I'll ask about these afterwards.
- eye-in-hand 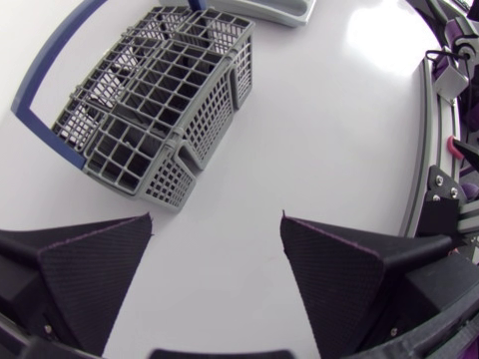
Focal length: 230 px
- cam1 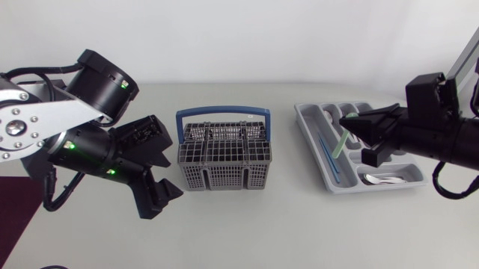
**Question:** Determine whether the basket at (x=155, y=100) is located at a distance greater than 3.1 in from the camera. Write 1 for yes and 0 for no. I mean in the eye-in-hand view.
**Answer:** 1

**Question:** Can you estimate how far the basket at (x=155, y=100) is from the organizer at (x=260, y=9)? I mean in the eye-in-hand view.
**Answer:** 11.6 in.

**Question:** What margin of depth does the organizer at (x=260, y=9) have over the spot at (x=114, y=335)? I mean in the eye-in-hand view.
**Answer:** 3.7 in.

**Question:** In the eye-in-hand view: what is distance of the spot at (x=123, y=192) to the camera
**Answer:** 6.2 in.

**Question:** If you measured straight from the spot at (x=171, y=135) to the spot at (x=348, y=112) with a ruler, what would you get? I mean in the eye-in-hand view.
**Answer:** 10.3 in.

